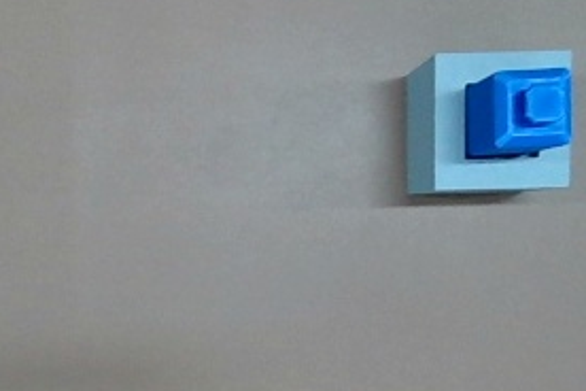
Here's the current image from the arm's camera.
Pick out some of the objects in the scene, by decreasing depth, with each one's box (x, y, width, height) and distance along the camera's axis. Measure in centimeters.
light blue box: [406, 51, 167, 145], 55.3 cm
blue plastic block: [465, 68, 106, 91], 49.2 cm

